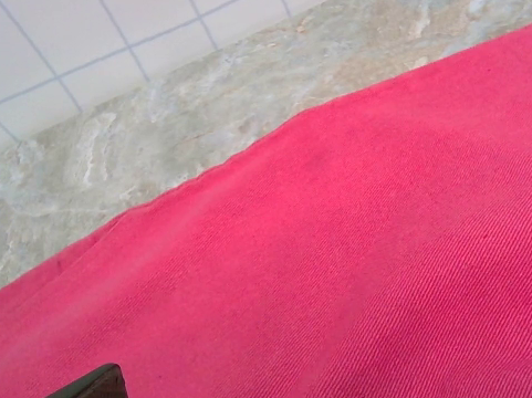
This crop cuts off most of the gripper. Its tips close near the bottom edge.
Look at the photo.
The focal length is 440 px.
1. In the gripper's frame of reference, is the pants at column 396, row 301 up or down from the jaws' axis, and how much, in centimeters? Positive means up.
-3.1
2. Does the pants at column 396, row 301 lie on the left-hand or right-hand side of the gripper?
right
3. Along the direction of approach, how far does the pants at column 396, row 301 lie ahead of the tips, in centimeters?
7.7
